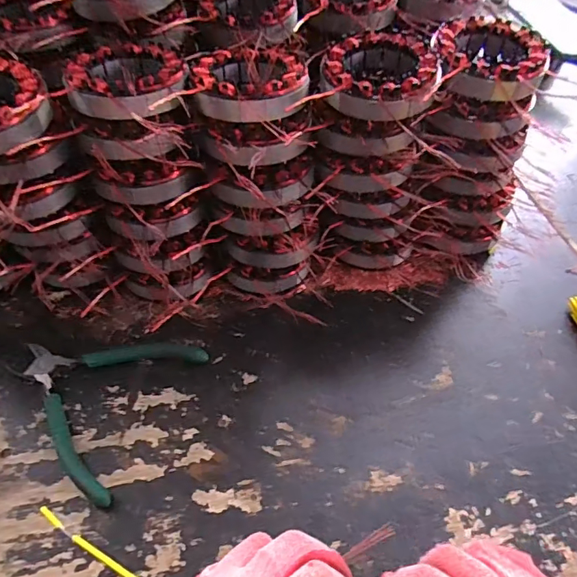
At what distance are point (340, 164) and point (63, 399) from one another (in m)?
0.28

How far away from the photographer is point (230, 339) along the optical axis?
0.42 metres

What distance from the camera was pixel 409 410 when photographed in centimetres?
38.0

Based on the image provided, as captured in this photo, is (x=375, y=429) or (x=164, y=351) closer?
(x=375, y=429)

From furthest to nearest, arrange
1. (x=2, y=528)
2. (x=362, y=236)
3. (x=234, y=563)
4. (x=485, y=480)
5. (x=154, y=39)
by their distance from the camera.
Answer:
(x=362, y=236), (x=154, y=39), (x=485, y=480), (x=2, y=528), (x=234, y=563)

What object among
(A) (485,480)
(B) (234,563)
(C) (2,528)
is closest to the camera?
(B) (234,563)

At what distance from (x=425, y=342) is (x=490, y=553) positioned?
0.675ft

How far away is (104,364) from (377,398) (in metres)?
0.22

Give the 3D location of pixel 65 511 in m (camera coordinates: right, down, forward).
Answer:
(-0.148, 0.148, 0.321)

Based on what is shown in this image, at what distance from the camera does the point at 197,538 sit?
314 mm

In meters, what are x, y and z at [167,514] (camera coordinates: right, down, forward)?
(-0.081, 0.151, 0.323)

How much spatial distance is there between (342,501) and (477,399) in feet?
0.46

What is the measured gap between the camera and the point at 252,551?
0.25 meters

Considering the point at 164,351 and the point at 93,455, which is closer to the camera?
the point at 93,455

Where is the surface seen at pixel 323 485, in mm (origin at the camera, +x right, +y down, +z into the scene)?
(24, 139, 341)

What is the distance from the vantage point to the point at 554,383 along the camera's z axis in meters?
0.40

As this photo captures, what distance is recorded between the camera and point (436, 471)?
1.145 ft

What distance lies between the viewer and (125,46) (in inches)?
14.57

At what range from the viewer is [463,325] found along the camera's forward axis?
43.8 centimetres

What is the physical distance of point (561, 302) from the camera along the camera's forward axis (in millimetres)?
454

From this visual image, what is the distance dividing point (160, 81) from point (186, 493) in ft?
0.94

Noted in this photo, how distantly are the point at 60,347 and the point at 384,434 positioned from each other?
27.1 cm

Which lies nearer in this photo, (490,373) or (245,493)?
(245,493)
